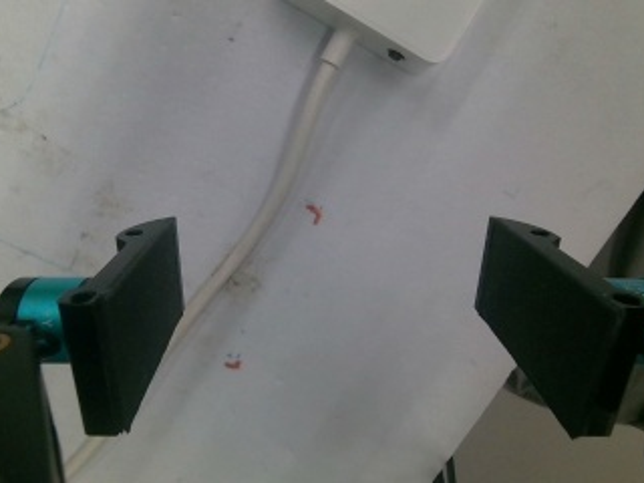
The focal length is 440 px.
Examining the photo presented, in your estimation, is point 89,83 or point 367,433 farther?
point 367,433

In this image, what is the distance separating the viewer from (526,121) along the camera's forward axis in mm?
224

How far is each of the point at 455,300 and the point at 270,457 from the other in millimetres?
140

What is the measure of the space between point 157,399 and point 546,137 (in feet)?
0.816

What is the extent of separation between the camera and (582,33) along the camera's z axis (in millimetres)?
217

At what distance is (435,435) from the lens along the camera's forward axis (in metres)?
0.259

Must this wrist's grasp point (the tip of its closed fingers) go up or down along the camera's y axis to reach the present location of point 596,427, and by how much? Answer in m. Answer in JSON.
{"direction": "down", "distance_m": 0.025}

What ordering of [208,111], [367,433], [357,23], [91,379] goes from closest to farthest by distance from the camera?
[91,379]
[357,23]
[208,111]
[367,433]

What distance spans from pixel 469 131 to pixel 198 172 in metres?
0.137

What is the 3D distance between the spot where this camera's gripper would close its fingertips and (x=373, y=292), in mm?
127

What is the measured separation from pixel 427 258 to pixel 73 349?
0.191 meters

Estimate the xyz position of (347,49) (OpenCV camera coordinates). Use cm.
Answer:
(1.1, -8.6, 19.7)

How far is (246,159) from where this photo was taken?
0.708 feet

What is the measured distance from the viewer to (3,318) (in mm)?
76

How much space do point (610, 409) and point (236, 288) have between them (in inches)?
7.05

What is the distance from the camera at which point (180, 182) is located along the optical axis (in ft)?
0.707

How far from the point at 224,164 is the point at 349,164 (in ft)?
0.205

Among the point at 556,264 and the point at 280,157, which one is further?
the point at 280,157

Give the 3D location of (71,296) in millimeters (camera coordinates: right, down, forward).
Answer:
(-43, 9, 72)

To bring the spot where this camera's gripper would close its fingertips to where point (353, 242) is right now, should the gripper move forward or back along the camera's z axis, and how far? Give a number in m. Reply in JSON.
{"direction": "forward", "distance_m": 0.116}

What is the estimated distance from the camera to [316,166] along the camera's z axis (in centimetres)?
22.0

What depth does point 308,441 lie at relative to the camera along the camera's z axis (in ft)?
0.830

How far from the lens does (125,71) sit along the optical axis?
0.203 m

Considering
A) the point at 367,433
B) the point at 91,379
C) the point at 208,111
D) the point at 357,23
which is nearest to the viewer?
the point at 91,379

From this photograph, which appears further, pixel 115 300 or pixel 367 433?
pixel 367 433

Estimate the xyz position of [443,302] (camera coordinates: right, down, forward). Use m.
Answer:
(0.065, 0.033, 0.241)

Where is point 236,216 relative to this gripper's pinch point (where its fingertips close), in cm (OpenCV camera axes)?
(-4.6, -2.0, 10.7)
